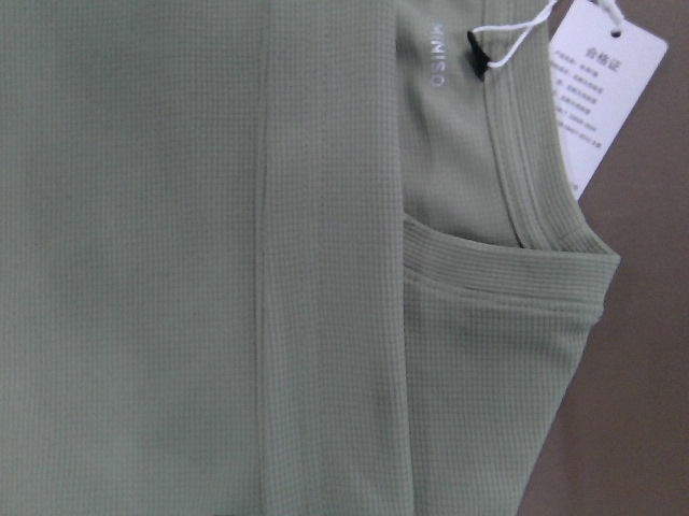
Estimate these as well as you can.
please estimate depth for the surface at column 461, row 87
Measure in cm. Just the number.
18.9
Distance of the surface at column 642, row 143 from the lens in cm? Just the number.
19.1
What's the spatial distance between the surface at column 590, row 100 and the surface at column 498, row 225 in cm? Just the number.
6.1
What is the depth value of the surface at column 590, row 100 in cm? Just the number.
19.1
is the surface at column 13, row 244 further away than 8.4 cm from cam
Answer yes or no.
Yes.
